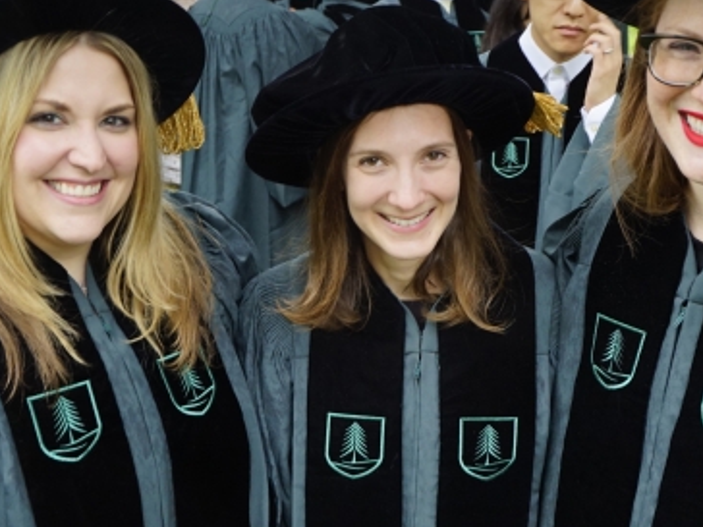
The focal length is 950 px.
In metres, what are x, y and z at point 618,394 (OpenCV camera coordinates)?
(0.52, 0.26, 1.85)

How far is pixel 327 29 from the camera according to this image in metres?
5.90

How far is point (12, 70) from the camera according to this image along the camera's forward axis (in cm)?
165

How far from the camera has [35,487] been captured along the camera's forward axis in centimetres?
167

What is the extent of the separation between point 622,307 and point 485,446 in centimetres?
40

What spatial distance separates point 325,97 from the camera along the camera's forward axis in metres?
1.87

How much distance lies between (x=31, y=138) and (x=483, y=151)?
105 cm

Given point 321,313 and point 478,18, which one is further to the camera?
point 478,18

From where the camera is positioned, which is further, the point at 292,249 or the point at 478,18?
the point at 478,18

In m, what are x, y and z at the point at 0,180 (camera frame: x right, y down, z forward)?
(-0.61, -0.14, 1.67)

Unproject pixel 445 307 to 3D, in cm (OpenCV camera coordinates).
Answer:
(20, 9, 201)

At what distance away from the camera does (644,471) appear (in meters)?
1.80

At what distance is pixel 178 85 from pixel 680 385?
1157 millimetres

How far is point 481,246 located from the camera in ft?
6.74

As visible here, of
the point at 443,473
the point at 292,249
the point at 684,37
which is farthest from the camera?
the point at 292,249

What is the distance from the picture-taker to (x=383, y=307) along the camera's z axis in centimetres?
201

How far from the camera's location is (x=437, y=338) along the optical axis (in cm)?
198

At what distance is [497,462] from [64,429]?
866mm

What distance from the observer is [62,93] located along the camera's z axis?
1.69m

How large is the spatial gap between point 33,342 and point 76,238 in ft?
0.65

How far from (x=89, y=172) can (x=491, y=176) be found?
193cm

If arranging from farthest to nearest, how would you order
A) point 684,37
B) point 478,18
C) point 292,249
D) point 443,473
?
1. point 478,18
2. point 292,249
3. point 443,473
4. point 684,37

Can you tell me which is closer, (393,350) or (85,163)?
(85,163)
